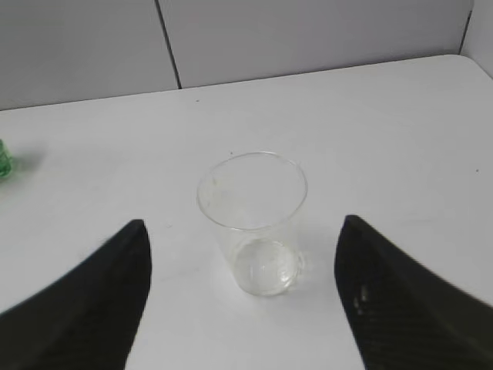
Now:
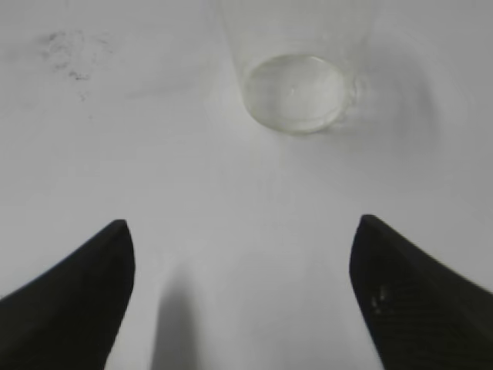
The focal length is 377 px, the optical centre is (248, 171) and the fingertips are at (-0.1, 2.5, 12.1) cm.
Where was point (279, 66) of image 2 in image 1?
[253, 249]
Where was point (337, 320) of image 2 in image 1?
out of view
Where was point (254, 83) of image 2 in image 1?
[239, 263]
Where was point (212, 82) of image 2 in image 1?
[212, 265]
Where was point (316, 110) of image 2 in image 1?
[278, 279]
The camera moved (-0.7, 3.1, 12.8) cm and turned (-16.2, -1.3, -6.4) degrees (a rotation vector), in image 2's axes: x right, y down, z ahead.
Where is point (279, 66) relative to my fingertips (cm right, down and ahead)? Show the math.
Match in image 1: (253, 249)
Lens distortion: small
Without the rotation = (253, 249) rotated by (16.2, 1.3, 6.4) degrees = (259, 142)
Parallax in y = 142 − 66 = 76 px
Pixels from centre = 142 − 171 = -29 px
Depth = (focal length × move down − pixels from centre × move ahead) / parallax = (377 × 3.1 − (-29) × 12.8) / 76 = (1168.7 − (-371.2)) / 76 = 1539.9 / 76 = 20.3 cm
Right of the camera = (x − centre x) × depth / focal length = (279 − 248) × 20.3 / 377 = 1.7 cm
Down from the camera = (y − centre y) × depth / focal length = (66 − 171) × 20.3 / 377 = -5.7 cm
From the fingertips = (right, down, depth) − fingertips = (1.7, -5.7, 20.3) − (-0.1, 2.5, 12.1) = (1.8, -8.2, 8.2) cm
Would closing now pinch that exact spot? no
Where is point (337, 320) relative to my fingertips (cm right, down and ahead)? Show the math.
Match in image 1: out of view, so can't triangulate
Depth ≈ 12.9 cm
Right of the camera = (x − centre x) × depth / focal length = (337 − 248) × 12.9 / 377 = 3.0 cm
Down from the camera = (y − centre y) × depth / focal length = (320 − 171) × 12.9 / 377 = 5.1 cm
From the fingertips = (right, down, depth) − fingertips = (3.0, 5.1, 12.9) − (-0.1, 2.5, 12.1) = (3.1, 2.6, 0.8) cm
Would closing now pinch that exact spot? no
